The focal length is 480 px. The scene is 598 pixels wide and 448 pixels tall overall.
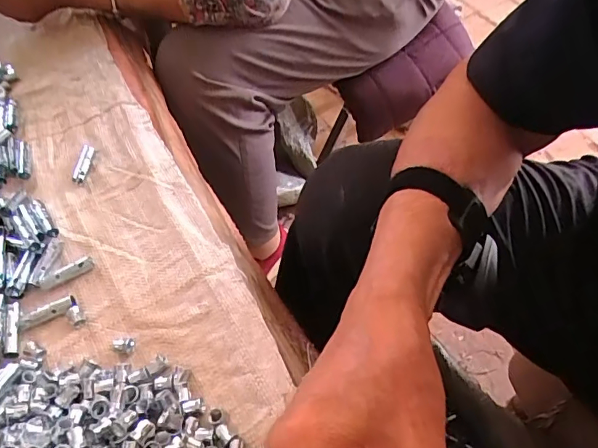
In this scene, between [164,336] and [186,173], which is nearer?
[164,336]

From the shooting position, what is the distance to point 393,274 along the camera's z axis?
0.244 m

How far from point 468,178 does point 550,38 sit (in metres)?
0.095

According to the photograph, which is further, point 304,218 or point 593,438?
point 593,438

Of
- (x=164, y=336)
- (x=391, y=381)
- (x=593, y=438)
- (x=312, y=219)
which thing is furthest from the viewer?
(x=593, y=438)

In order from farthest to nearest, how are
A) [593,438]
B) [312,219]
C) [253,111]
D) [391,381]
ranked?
[253,111], [593,438], [312,219], [391,381]

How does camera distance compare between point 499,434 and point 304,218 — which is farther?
point 499,434

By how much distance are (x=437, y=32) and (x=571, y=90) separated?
0.553 meters

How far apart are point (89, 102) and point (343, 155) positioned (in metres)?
0.278

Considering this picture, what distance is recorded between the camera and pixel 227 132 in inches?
24.13

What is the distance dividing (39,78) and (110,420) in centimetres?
41.0

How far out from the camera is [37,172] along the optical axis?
17.52 inches

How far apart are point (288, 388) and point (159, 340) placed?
10.1cm

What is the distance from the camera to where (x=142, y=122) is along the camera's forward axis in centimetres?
46.8

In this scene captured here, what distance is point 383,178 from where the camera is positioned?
39.9 cm

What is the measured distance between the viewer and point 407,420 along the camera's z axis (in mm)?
196

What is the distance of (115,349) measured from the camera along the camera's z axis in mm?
336

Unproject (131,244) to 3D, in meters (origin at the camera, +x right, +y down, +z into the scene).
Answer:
(-0.138, 0.017, 0.392)

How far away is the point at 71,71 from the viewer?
531 mm

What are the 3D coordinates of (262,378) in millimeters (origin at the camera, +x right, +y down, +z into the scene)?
(-23, 101, 312)

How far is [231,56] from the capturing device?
56.4 cm

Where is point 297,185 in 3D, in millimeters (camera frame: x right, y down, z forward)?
(-3, -78, 967)

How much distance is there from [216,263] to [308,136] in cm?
70.7
